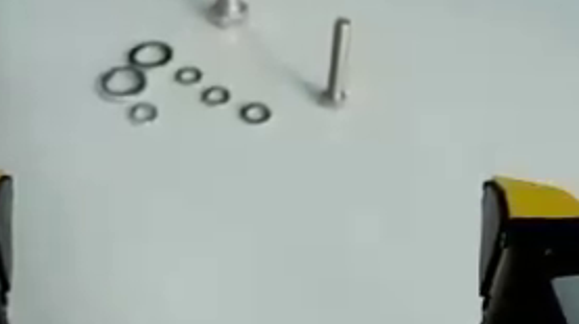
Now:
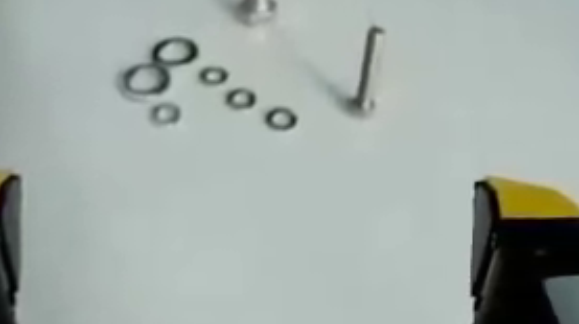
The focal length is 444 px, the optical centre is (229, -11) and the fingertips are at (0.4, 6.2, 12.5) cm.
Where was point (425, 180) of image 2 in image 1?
[400, 169]
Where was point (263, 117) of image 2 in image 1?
[237, 112]
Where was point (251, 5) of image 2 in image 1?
[223, 7]
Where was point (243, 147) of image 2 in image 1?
[220, 143]
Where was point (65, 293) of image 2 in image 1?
[54, 293]
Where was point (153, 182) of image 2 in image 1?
[133, 179]
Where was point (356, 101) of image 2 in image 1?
[327, 93]
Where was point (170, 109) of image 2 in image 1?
[147, 109]
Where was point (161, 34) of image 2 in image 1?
[137, 38]
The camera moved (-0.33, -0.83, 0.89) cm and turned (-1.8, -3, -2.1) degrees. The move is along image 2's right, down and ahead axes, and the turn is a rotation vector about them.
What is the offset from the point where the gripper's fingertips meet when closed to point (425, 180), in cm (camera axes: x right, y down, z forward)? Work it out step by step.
Match in image 1: (400, 169)
Lens distortion: too large to triangulate
Depth: about 20.6 cm
Right of the camera: about 10.5 cm
Down from the camera: about 10.3 cm
From the fingertips = (right, down, depth) - fingertips = (10.5, 10.3, 20.6) - (0.4, 6.2, 12.5) = (10.1, 4.1, 8.1) cm
Would closing now pinch that exact spot? no
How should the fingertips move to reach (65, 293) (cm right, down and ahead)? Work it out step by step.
Match in image 1: (54, 293)
Lens distortion: too large to triangulate
Depth: about 15.6 cm
Right of the camera: about -7.4 cm
Down from the camera: about 13.8 cm
From the fingertips = (right, down, depth) - fingertips = (-7.4, 13.8, 15.6) - (0.4, 6.2, 12.5) = (-7.8, 7.6, 3.1) cm
Would closing now pinch that exact spot? no
